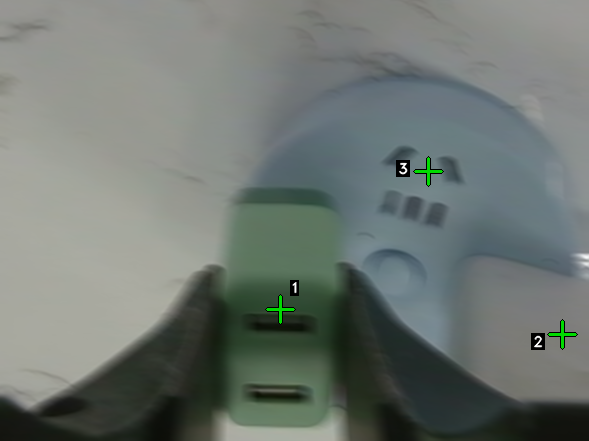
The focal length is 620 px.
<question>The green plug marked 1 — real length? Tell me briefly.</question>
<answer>Approximately 5.4 cm.</answer>
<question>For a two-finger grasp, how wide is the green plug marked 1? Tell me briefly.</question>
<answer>Probably around 2.4 cm.</answer>
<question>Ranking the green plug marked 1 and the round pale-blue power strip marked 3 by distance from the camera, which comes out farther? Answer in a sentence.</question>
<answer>The farther one is the round pale-blue power strip.</answer>
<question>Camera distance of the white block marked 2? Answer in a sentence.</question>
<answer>The depth is 14.0 cm.</answer>
